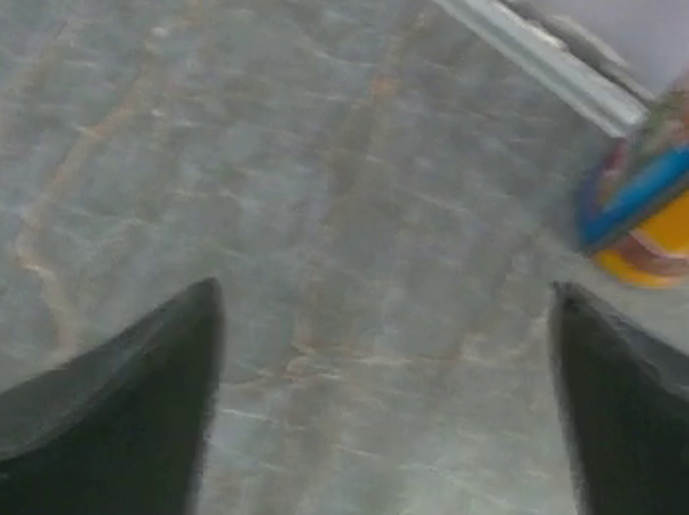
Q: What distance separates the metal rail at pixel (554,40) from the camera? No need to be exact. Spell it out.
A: Four hundred fifteen millimetres.
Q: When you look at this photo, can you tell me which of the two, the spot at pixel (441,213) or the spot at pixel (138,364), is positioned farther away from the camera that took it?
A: The spot at pixel (441,213).
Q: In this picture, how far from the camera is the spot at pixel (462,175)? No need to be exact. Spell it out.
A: Three hundred forty millimetres.
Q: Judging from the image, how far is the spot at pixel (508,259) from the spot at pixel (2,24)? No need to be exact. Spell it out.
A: Two hundred forty-six millimetres.
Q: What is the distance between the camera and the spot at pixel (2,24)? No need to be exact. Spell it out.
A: Three hundred forty-nine millimetres.
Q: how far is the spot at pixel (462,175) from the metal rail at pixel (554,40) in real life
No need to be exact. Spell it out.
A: One hundred twenty-eight millimetres.
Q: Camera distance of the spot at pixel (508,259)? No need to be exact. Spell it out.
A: Three hundred thirty-two millimetres.
